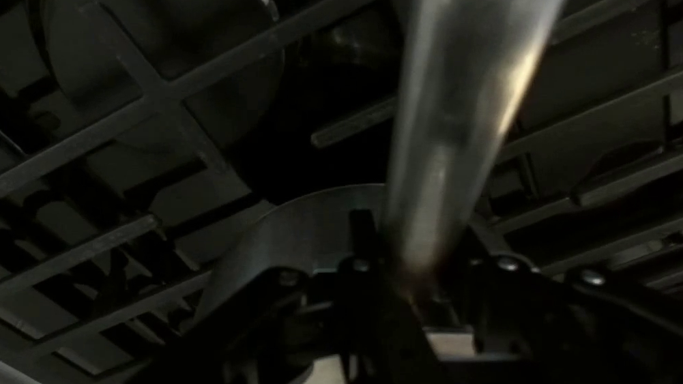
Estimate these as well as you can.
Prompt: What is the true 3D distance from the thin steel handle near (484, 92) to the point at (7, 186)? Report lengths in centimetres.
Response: approx. 21.5 centimetres

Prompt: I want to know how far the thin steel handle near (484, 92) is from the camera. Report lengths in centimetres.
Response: approx. 10.3 centimetres

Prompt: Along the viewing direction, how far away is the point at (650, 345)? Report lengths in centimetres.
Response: approx. 10.9 centimetres

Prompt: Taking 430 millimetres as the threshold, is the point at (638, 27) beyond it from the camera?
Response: nope

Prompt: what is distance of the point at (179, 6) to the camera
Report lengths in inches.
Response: approx. 8.6 inches

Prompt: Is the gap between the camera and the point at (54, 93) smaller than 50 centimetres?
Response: yep

